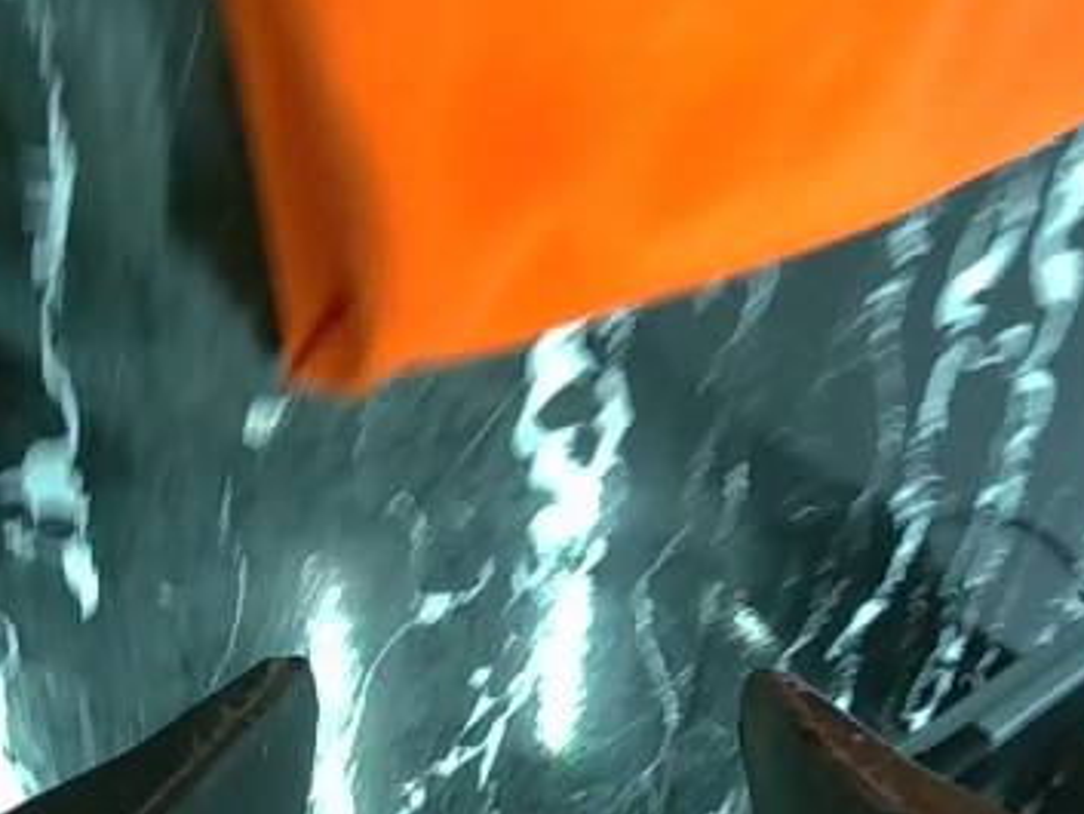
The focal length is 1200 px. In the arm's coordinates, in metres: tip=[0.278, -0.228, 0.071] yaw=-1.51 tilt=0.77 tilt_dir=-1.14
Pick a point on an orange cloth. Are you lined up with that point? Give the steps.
Orange cloth: pixel (588, 50)
Where the gripper would land if lowered vertically: (291, 507)
Error right in the image ≈ 0.035 m
Error up in the image ≈ 0.066 m
Image right, in the arm's axes = (cos(yaw), sin(yaw)) = (cos(-1.51), sin(-1.51)) = (0.061, -0.998)
Image up, in the arm's axes = (-sin(yaw), cos(yaw)) = (0.998, 0.061)
Move = error right × image right + error up × image up = 0.035 × (0.061, -0.998) + 0.066 × (0.998, 0.061) = (0.068, -0.031) m
New position = tip + move = (0.278, -0.228) + (0.068, -0.031) = (0.346, -0.259) m
Length of the move = √(0.068² + (-0.031)²) = 0.075 m
Lined up (within 0.02 m)? 0.075 ≥ 0.02, so no
